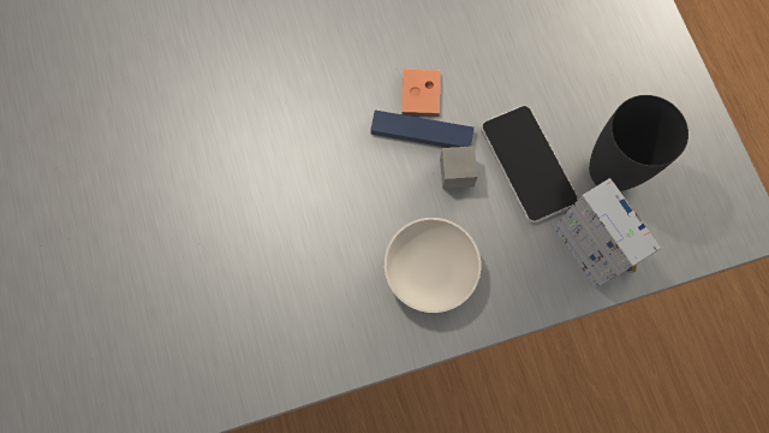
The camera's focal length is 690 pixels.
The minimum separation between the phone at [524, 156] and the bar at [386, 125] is 0.4in.
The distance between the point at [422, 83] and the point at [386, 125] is 3.2in.
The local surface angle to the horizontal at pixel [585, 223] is 90°.
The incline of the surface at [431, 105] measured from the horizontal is 0°.
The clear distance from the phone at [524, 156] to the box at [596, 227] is 0.3in.
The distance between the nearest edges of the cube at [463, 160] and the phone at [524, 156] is 1.1in.
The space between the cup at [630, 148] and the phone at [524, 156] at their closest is 1.1in.
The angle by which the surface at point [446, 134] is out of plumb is 90°.
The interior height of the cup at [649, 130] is 5.4in.
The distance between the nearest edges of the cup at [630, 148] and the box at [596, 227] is 1.3in.
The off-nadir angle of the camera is 15°.
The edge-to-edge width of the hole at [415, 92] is 0.6in.
